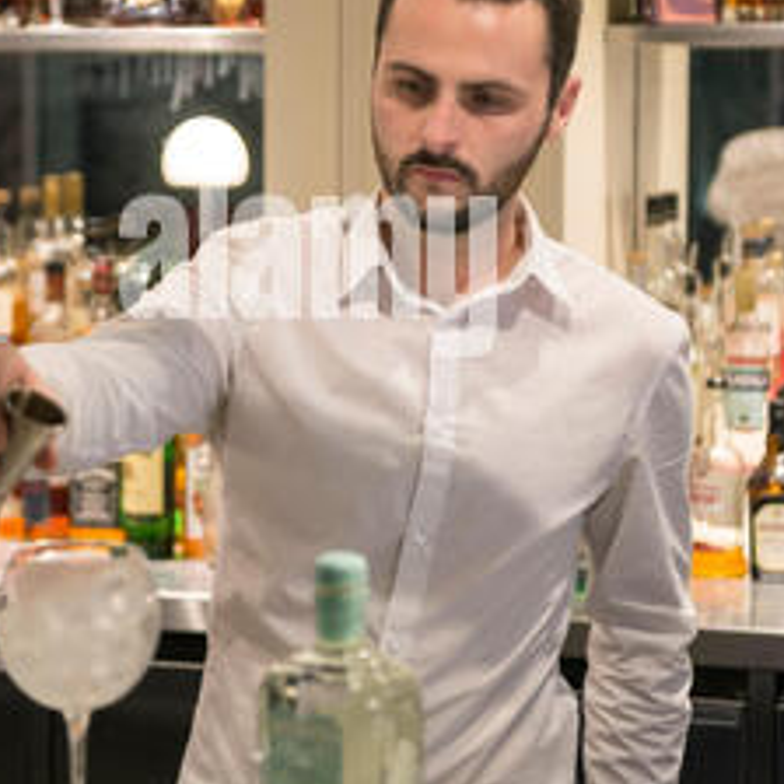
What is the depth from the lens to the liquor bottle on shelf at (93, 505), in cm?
352.0
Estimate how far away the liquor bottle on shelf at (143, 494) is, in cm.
351.0
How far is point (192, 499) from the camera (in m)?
3.490
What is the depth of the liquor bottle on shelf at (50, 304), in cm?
370.1
